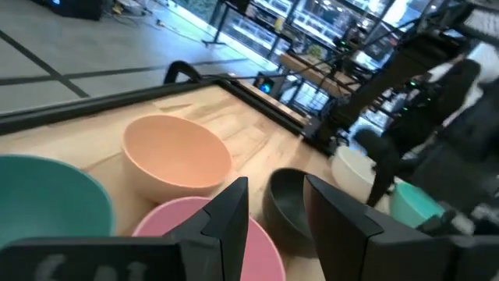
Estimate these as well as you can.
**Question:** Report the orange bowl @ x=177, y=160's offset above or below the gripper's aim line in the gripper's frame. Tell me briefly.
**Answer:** It's 109 millimetres down in the gripper's frame.

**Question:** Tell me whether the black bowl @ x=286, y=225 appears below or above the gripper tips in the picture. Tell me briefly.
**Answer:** The black bowl @ x=286, y=225 appears below the gripper tips in the picture.

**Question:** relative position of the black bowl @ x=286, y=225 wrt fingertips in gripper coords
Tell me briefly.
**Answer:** That's 34 millimetres right, 157 millimetres down and 176 millimetres forward.

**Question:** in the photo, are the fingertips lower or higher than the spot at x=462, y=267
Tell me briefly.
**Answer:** The fingertips are higher in the photo.

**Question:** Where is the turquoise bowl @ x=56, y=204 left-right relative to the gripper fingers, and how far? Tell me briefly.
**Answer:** That's 201 millimetres left.

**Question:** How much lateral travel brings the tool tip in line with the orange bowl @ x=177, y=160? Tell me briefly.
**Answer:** Around 131 millimetres left.

